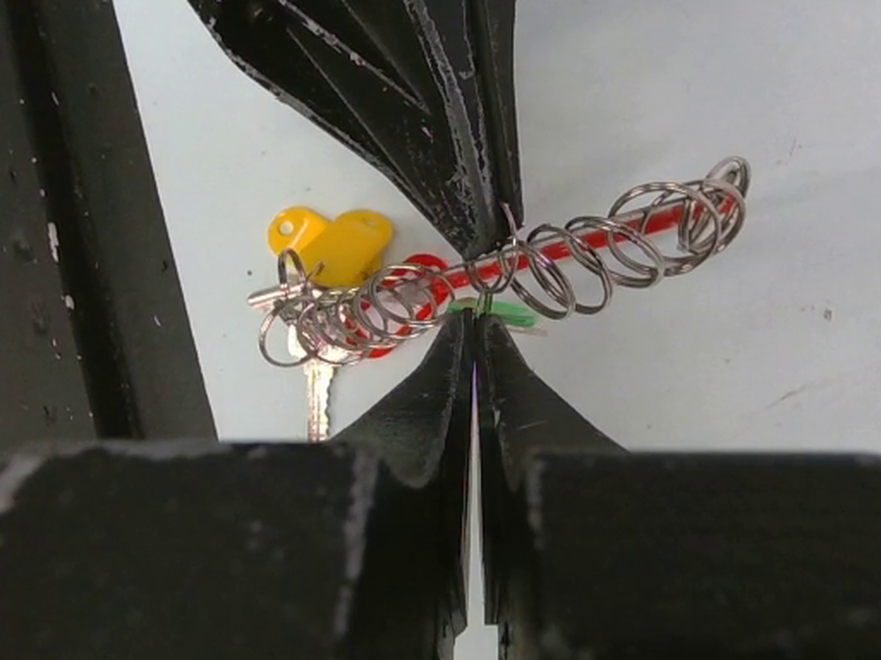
To pick up the yellow tag, how wide is it across? A rough figure will do.
=> The breadth of the yellow tag is about 1 inch.
So how long's the yellow tag? A rough figure will do.
=> The overall length of the yellow tag works out to 2 inches.
What distance separates the plain silvery key from the camera? A rough figure will do.
=> The depth of the plain silvery key is 10 inches.
If I'm looking through this camera, how far away is the yellow tag? A rough figure will do.
=> The distance from the camera to the yellow tag is 10 inches.
